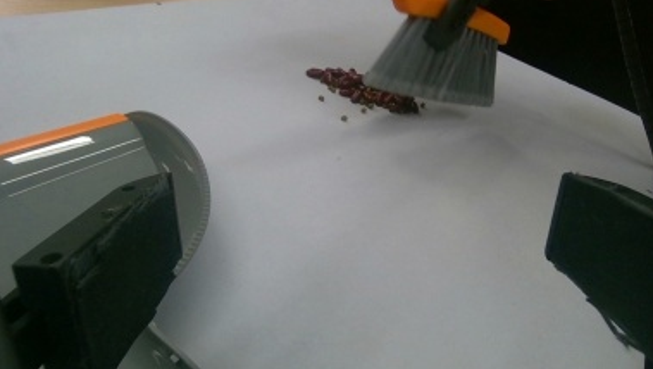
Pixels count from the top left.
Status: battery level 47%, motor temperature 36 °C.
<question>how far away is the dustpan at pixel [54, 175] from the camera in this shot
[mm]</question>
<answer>196 mm.</answer>
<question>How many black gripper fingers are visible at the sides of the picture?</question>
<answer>Two</answer>
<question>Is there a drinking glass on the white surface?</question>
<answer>No</answer>
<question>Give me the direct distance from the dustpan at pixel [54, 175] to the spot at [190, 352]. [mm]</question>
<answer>123 mm.</answer>
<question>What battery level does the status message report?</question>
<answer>The reported battery level is 47%.</answer>
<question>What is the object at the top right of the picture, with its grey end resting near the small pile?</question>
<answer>A brush</answer>
